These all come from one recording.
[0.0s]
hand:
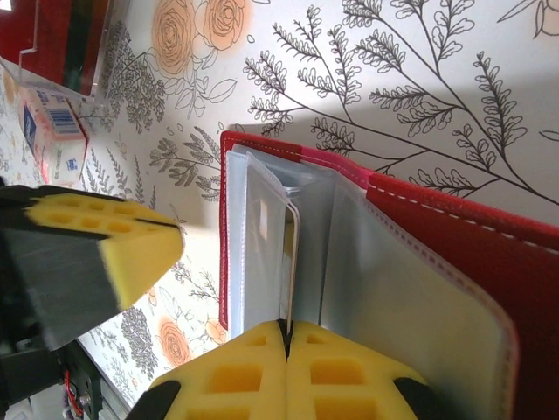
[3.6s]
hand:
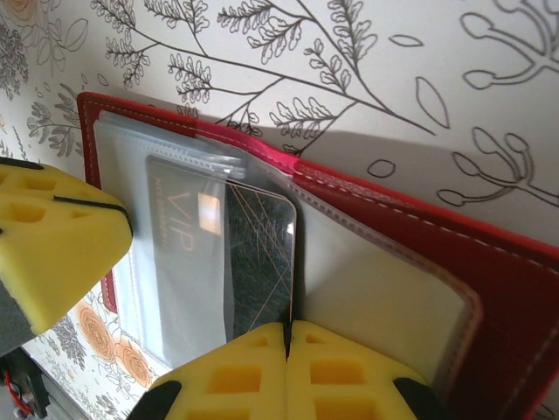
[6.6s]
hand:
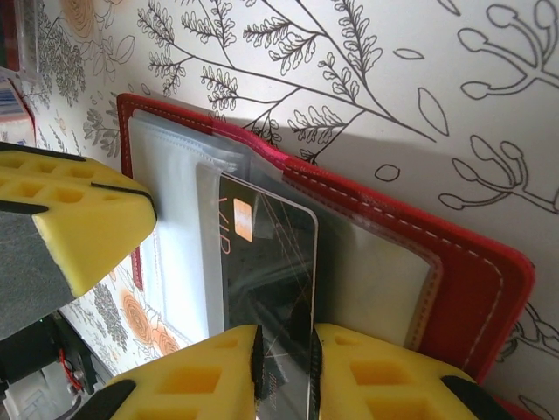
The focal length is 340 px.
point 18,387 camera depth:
0.546 metres
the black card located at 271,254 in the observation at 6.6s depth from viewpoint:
0.093 metres
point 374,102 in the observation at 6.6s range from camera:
0.080 metres
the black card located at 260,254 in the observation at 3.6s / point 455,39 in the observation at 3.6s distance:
0.064 metres
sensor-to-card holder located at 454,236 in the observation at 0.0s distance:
0.064 metres
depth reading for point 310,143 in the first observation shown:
0.129 metres
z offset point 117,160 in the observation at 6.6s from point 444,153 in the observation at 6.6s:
0.110 metres
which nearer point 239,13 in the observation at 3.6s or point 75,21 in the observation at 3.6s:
point 239,13 in the observation at 3.6s
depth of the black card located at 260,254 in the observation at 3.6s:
0.092 metres
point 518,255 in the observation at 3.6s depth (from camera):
0.063 metres
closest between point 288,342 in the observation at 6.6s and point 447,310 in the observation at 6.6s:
point 447,310 in the observation at 6.6s
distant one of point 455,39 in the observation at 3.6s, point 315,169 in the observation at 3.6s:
point 315,169 in the observation at 3.6s
